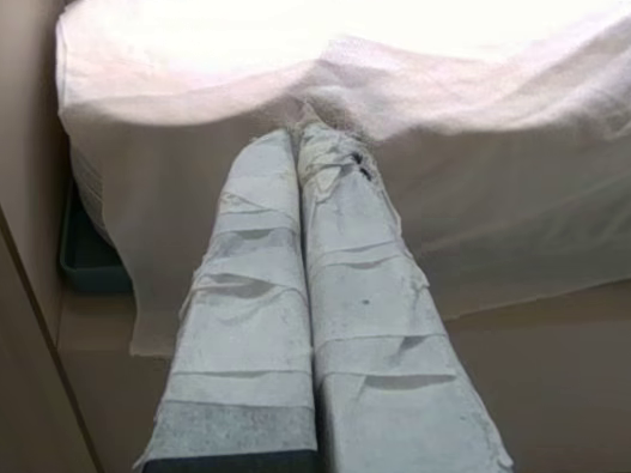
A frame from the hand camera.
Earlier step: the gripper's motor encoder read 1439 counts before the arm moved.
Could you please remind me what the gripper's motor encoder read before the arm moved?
It read 1439 counts.
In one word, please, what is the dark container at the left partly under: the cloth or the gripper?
Cloth
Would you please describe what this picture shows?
Two gripper fingers wrapped in worn, whitish tape reach towards a pale draped sheet, with part of a dark tray-like object visible at the left.
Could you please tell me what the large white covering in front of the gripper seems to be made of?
Thin, draped fabric
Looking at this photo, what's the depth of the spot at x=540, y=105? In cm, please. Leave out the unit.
64.6
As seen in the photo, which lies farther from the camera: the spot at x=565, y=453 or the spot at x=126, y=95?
spot at x=565, y=453
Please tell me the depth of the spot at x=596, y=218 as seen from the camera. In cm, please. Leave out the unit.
72.3
